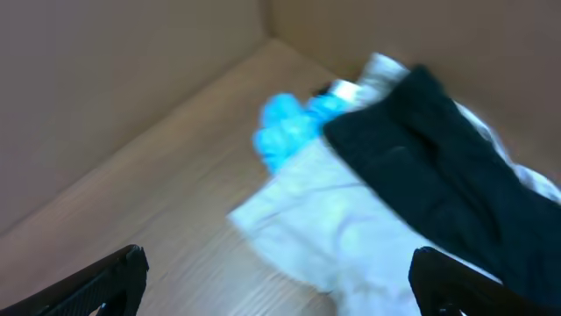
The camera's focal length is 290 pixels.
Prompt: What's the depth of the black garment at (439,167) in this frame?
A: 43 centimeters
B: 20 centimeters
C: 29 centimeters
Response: A

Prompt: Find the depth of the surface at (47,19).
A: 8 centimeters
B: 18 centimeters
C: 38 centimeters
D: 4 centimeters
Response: C

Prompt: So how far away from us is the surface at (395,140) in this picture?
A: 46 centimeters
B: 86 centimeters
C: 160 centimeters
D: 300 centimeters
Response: A

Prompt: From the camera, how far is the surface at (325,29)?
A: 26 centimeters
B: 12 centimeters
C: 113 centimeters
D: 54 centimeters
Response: D

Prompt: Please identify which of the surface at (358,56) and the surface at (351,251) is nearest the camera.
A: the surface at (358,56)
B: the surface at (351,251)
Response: B

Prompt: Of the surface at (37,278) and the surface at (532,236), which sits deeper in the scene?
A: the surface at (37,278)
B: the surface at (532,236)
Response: A

